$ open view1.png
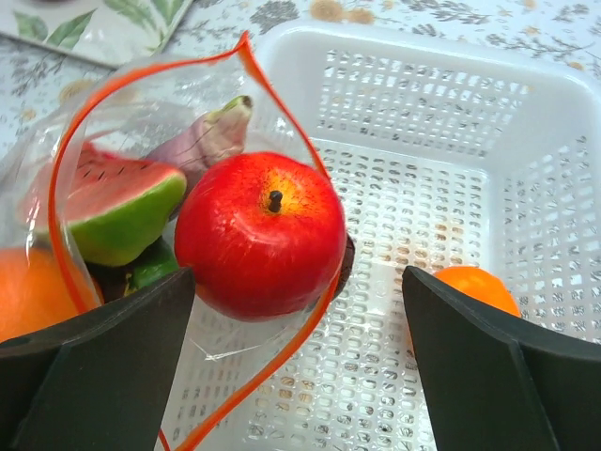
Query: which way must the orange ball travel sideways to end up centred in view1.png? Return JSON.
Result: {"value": "right"}
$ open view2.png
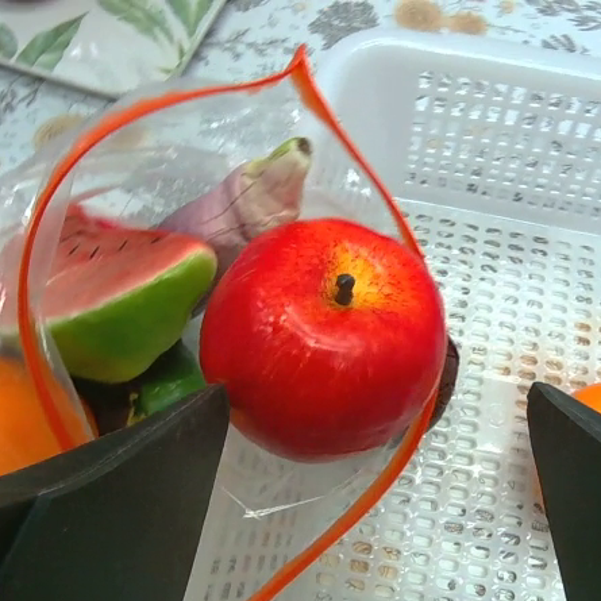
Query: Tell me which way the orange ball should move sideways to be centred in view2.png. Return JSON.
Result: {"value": "right"}
